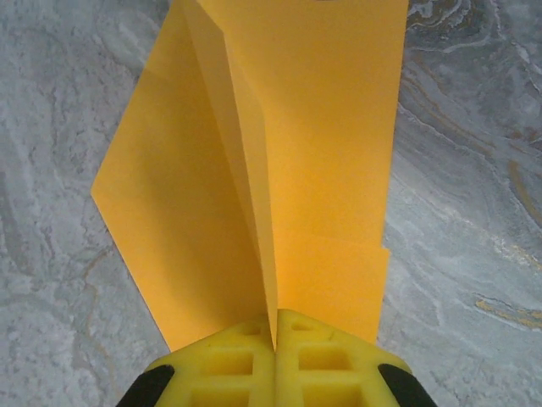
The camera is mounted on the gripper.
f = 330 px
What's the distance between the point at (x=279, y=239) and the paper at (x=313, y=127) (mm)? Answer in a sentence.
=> Taking depth into account, the point at (x=279, y=239) and the paper at (x=313, y=127) are 41 mm apart.
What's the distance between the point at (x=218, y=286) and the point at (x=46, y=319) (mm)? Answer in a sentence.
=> Taking depth into account, the point at (x=218, y=286) and the point at (x=46, y=319) are 54 mm apart.
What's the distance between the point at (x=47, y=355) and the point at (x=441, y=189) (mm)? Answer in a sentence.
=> Taking depth into account, the point at (x=47, y=355) and the point at (x=441, y=189) are 134 mm apart.
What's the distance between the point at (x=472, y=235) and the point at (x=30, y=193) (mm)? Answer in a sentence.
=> Taking depth into account, the point at (x=472, y=235) and the point at (x=30, y=193) are 149 mm apart.
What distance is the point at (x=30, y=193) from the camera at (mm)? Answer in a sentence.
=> The camera is separated from the point at (x=30, y=193) by 114 mm.
